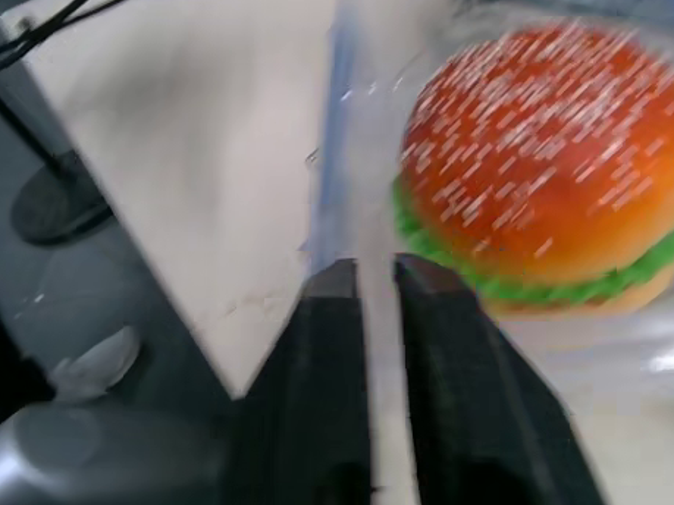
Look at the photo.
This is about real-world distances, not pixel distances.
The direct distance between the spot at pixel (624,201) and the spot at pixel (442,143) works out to 54 mm.
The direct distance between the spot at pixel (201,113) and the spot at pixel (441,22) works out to 172 mm.
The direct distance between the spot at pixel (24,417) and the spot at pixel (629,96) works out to 408 mm.
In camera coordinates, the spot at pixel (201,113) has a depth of 396 mm.
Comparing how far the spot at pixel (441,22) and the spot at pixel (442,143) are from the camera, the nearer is the spot at pixel (442,143).
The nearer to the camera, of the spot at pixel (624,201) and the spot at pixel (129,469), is the spot at pixel (624,201).
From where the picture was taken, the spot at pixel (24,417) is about 396 mm away.
